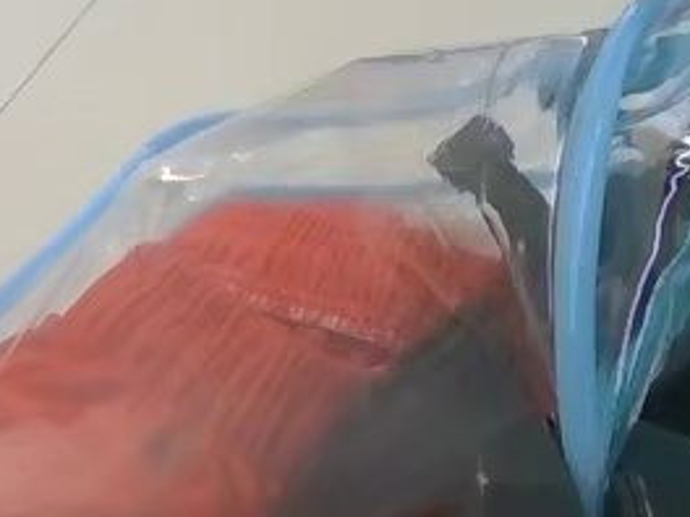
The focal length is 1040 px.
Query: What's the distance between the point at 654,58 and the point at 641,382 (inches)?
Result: Roughly 1.6in.
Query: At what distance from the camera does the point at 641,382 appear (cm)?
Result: Approximately 8.8cm.
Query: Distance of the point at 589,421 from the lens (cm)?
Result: Somewhere near 8.2cm.
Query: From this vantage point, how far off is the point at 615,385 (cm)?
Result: 8.6cm from the camera.
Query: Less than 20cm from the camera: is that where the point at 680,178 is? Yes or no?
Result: yes
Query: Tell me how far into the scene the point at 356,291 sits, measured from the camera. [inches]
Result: Somewhere near 6.5in.
